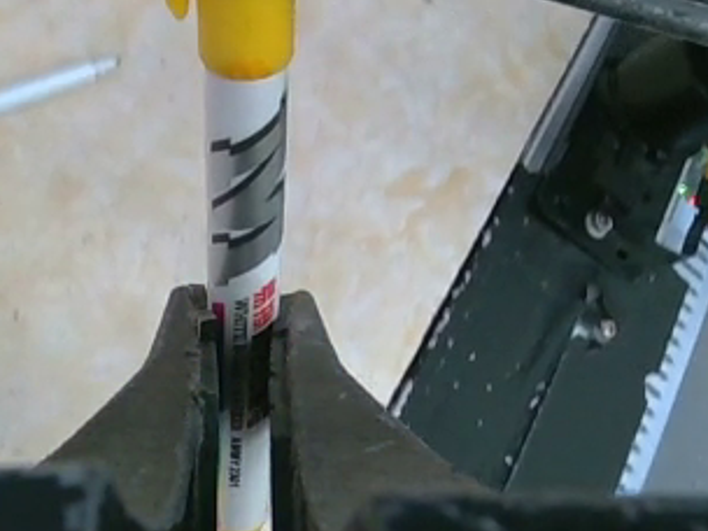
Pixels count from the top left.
<question>Checking: how far is pixel (227,57) from my camera right now (centimeters)? Roughly is fine. Just the number.</question>
<answer>11</answer>
<question>which is deeper pixel (492,350) or pixel (105,136)</question>
<answer>pixel (492,350)</answer>
<question>Which of these is closer to the viewer: pixel (215,213) or pixel (78,371)?</question>
<answer>pixel (215,213)</answer>
<question>Camera-wise, pixel (29,371) or pixel (627,529), which is closer?</question>
<answer>pixel (627,529)</answer>
<question>Pixel (627,529) and pixel (227,57): distance (centimeters)? Roughly is fine. Just the number.</question>
<answer>8</answer>
<question>How far is pixel (29,371) away from pixel (492,350) (centimeters)? Roughly is fine. Just the number.</question>
<answer>21</answer>
